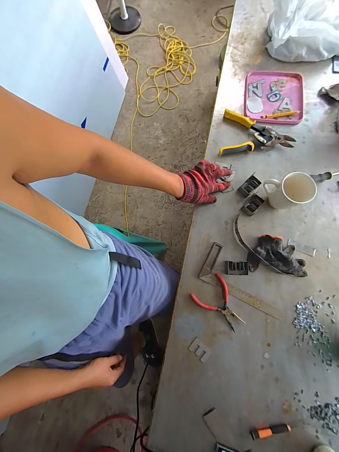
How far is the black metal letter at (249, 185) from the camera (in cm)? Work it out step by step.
Edge pixels: (240, 194), (257, 178)
Real size ≈ 7.0 cm
Apparent size = √((257 − 240)² + (194 − 178)²) = 23 px
Focal length ≈ 190 px
Depth = focal length × real size ÷ apparent size = 190 × 7.0 ÷ 23 = 57.8 cm
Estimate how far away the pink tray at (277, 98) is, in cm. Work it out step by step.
Edge pixels: (243, 98), (303, 98)
Real size ≈ 20.1 cm
Apparent size = 303 − 243 = 60 px
Depth = focal length × real size ÷ apparent size = 190 × 20.1 ÷ 60 = 63.7 cm
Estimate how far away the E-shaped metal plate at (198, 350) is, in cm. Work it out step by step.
Edge pixels: (191, 342), (208, 357)
Real size ≈ 6.0 cm
Apparent size = √((208 − 191)² + (357 − 342)²) = 23 px
Depth = focal length × real size ÷ apparent size = 190 × 6.0 ÷ 23 = 49.6 cm
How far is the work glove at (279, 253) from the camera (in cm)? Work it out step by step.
Edge pixels: (255, 244), (307, 275)
Real size ≈ 16.7 cm
Apparent size = √((307 − 255)² + (275 − 244)²) = 61 px
Depth = focal length × real size ÷ apparent size = 190 × 16.7 ÷ 61 = 52.0 cm
